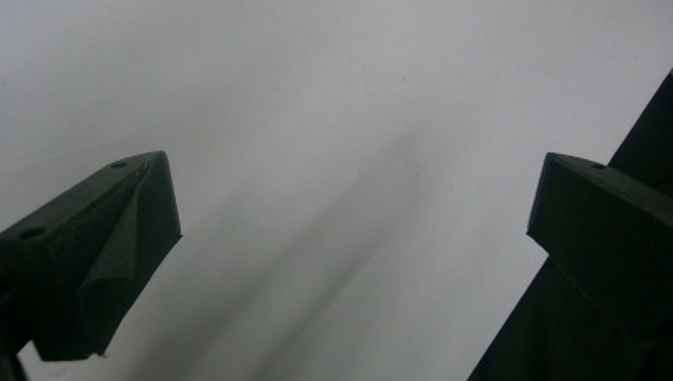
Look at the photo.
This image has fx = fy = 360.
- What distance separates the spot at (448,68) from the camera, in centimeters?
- roughly 22.0 centimeters
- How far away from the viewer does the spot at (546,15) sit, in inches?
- roughly 12.5 inches
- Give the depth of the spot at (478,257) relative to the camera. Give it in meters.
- roughly 0.202 meters
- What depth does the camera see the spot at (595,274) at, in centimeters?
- roughly 7.7 centimeters
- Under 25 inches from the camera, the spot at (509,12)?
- yes
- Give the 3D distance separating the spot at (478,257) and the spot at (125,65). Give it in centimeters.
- roughly 19.4 centimeters
